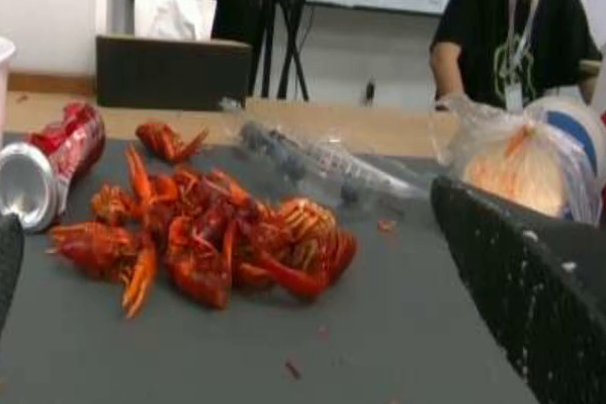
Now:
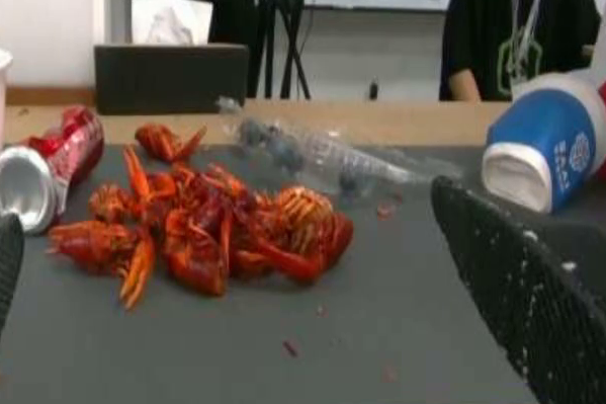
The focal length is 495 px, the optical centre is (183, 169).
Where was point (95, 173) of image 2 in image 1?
[96, 170]
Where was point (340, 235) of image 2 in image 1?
[343, 252]
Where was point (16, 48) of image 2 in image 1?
[17, 33]
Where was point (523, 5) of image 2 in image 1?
[520, 14]
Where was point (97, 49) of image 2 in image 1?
[99, 39]
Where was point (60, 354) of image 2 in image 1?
[61, 364]
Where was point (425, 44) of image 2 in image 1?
[423, 46]
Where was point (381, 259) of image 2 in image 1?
[383, 277]
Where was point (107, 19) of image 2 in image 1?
[109, 8]
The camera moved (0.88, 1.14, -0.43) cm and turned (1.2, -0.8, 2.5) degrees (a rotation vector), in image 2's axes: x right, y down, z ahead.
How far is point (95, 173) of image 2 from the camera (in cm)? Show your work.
Match in image 1: (96, 170)
Lens distortion: small
With the camera's turn undone = (96, 170) rotated by (-1.2, 0.8, -2.5) degrees = (103, 184)
Parallax in y = 184 − 173 = 11 px
Pixels from centre = 184 − 169 = 15 px
Depth = (focal length × move down − pixels from centre × move ahead) ÷ parallax = (495 × 1.14 − 15 × (-0.43)) ÷ 11 = (564.3 − (-6.45)) ÷ 11 = 570.75 ÷ 11 = 51.9 cm
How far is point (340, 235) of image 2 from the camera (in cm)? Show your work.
Match in image 1: (343, 252)
Lens distortion: small, but non-square pixels can throw off triangulation
Estimated depth ≈ 35.8 cm
